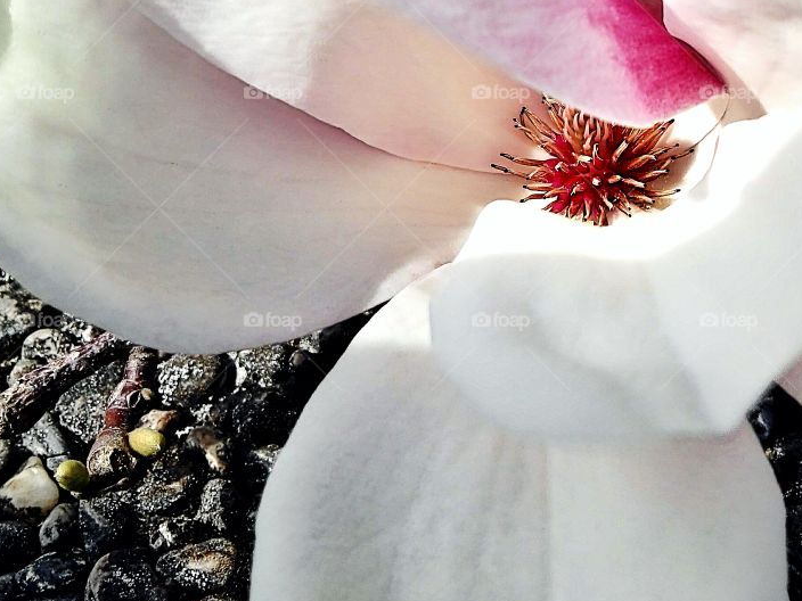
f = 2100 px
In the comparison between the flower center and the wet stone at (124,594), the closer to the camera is the flower center.
